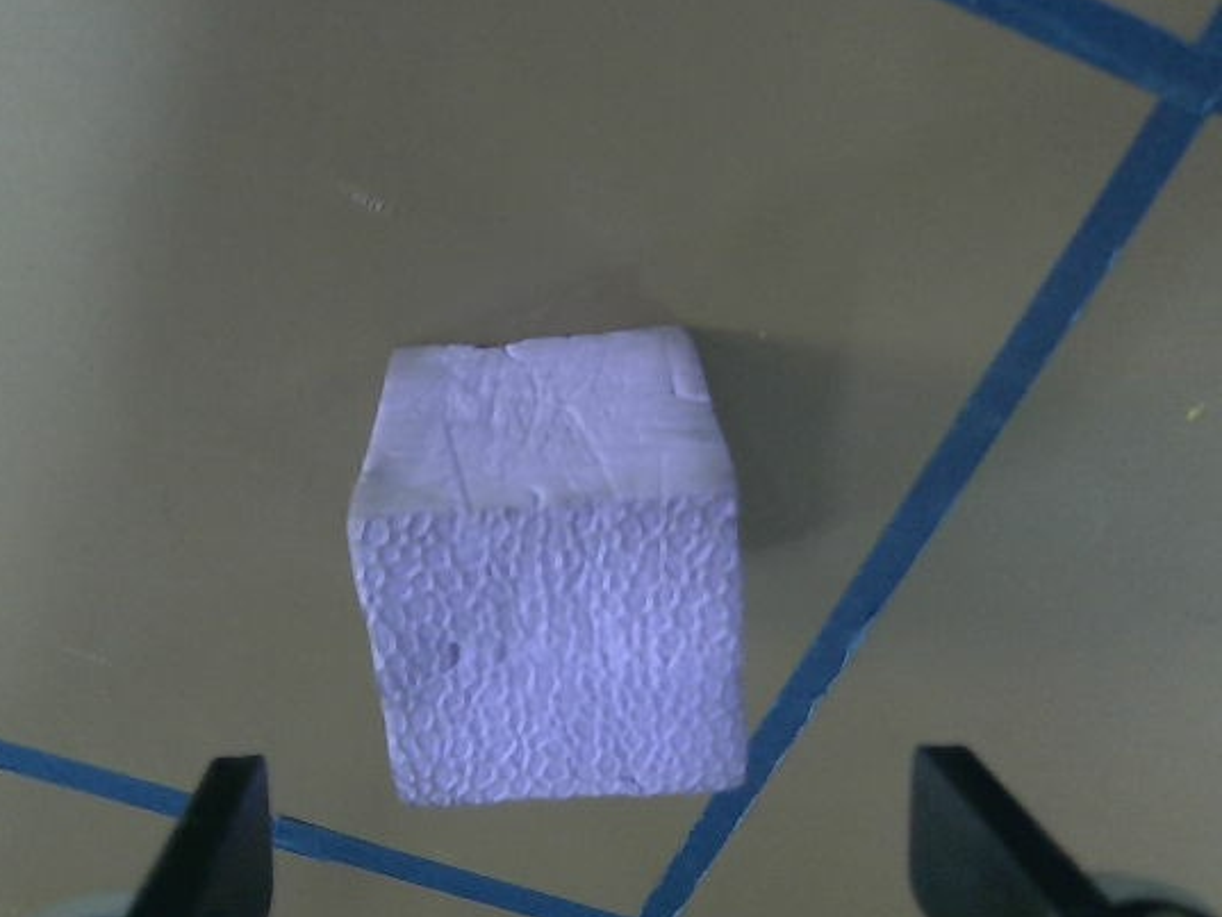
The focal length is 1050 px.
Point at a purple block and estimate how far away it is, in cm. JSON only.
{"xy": [542, 524], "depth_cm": 15.0}
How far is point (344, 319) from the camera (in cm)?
20.8
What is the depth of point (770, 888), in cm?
27.2
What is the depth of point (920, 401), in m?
0.211
